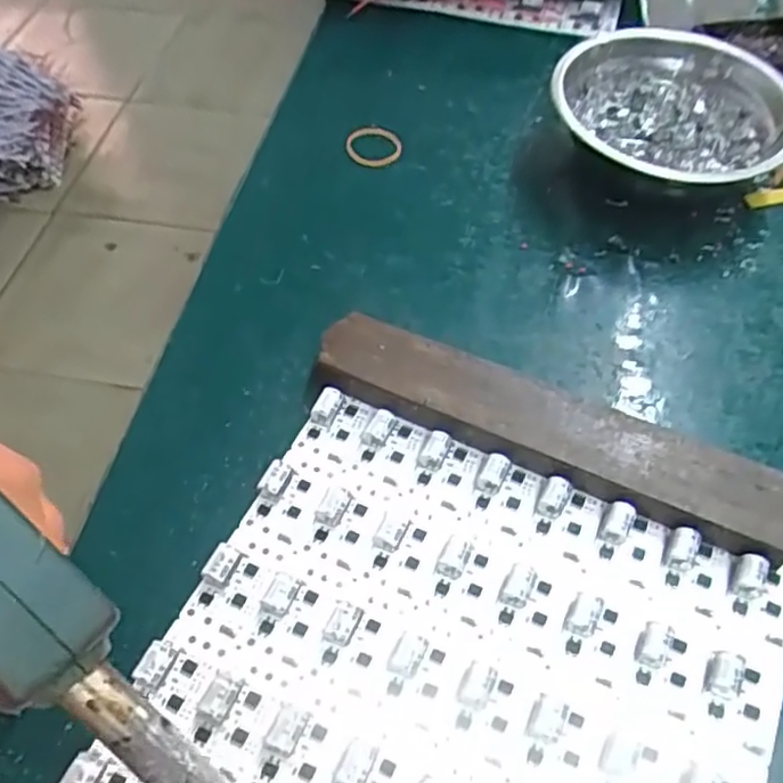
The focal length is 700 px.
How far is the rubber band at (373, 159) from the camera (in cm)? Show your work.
Edge pixels: (344, 147), (402, 147)
True size ≈ 3.2 cm
Apparent size = 402 - 344 = 58 px
Depth = focal length * true size / apparent size = 700 * 3.2 / 58 = 38.6 cm
